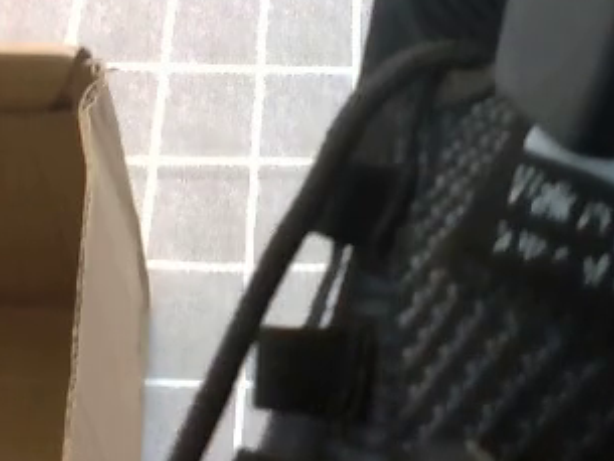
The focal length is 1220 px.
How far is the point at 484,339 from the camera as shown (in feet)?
0.366

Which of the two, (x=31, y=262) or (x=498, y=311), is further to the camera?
(x=31, y=262)

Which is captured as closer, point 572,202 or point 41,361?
point 572,202

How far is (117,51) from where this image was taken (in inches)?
20.00

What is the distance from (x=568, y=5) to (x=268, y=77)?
0.402 meters

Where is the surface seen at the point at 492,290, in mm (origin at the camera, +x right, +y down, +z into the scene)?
(17, 6, 111)

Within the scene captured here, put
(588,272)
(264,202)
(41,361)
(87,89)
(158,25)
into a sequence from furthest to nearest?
(158,25) > (264,202) > (41,361) > (87,89) > (588,272)

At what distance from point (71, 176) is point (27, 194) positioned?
0.69 inches

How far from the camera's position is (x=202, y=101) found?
0.492m

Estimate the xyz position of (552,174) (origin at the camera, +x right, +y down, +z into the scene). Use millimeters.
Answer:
(21, -5, 104)

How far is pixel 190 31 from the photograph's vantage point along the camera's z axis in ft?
1.686

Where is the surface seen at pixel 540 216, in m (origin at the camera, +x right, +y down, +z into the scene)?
(0.020, -0.001, 0.106)

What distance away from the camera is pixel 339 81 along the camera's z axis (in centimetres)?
49.7

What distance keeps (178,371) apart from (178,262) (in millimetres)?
45

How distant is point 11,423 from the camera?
1.318ft

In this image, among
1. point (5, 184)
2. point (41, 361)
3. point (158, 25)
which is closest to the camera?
point (5, 184)

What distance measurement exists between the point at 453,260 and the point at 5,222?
0.954ft

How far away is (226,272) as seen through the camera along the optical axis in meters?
0.447

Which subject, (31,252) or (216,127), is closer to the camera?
(31,252)

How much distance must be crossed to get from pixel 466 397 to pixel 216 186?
362 millimetres

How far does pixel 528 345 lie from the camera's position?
0.108 meters

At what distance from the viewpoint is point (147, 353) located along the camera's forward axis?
42.6 cm
